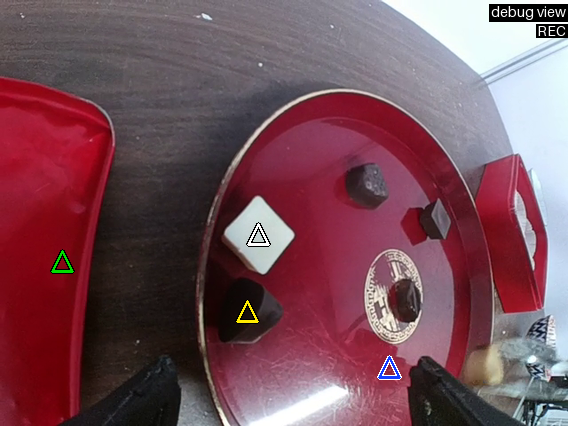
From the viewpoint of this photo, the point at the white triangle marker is 137 millimeters away.
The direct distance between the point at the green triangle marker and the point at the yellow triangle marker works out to 83 millimeters.
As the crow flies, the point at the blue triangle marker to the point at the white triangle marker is 141 millimeters.
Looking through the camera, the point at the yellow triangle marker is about 119 millimeters away.
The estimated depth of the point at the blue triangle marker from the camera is 190 millimeters.
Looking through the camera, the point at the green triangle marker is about 101 millimeters away.
